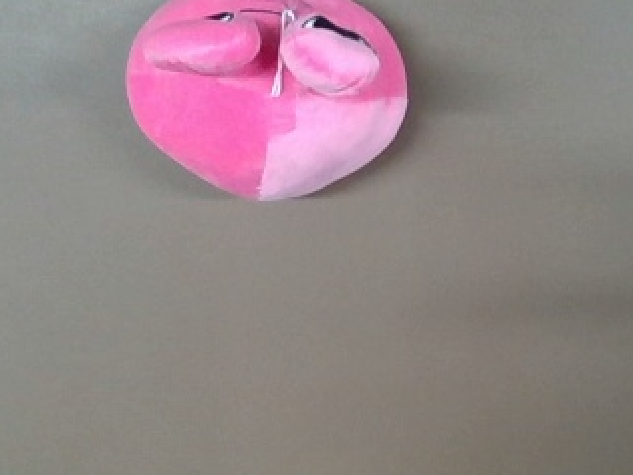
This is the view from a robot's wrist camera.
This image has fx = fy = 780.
dist the point at column 168, row 431 to the pink toy at column 269, row 119 (cm):
32.3
farther from lens, the pink toy at column 269, row 119 or the point at column 509, row 57:
point at column 509, row 57
viewer distance to the point at column 291, row 99 (cm):
46.3
